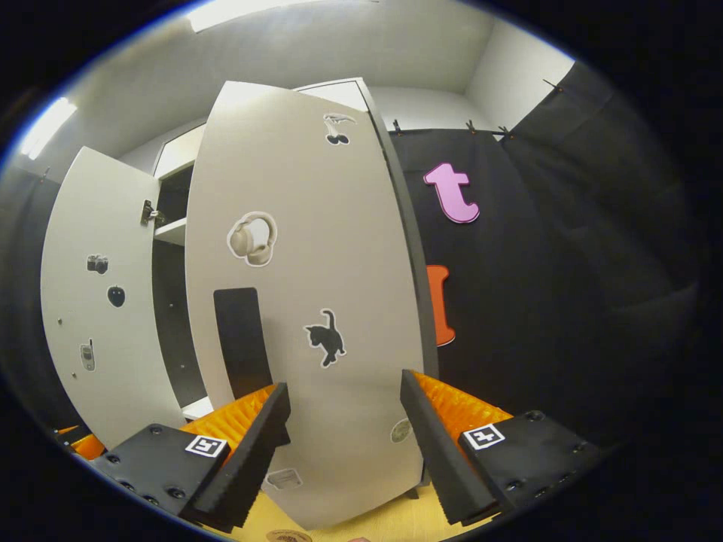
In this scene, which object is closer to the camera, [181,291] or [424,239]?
[181,291]

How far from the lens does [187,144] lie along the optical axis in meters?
0.383

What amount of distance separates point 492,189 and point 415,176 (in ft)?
1.104

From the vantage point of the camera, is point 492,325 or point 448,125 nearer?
point 492,325

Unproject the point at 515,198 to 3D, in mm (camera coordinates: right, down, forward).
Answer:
(670, -352, 840)

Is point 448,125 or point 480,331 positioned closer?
point 480,331

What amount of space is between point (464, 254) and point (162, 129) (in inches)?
104.86

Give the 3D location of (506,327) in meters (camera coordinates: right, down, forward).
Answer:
(0.566, 0.237, 0.788)

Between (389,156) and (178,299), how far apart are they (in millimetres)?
564

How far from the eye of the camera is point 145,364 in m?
0.291

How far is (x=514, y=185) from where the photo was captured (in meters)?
0.848

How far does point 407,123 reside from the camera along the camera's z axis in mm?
1076

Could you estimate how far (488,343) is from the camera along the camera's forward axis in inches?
30.90

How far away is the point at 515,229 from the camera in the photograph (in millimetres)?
823

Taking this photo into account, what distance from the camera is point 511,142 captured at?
87.2 centimetres

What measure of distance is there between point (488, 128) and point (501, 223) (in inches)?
28.13

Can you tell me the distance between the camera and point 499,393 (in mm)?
761
